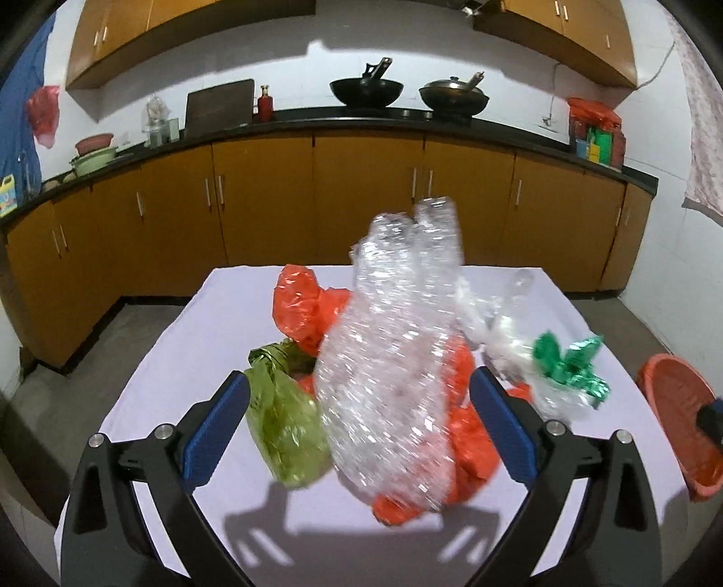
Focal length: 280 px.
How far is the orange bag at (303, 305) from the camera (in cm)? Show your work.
Physical size ≈ 5.0 cm
Edges: (287, 336), (317, 281)
Size in pixels = √((317 - 287)² + (336 - 281)²) = 63 px
Depth = focal length × physical size / size in pixels = 280 × 5.0 / 63 = 22.2 cm
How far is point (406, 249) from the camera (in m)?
0.168
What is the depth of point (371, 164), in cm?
89.4
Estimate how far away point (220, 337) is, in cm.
29.4
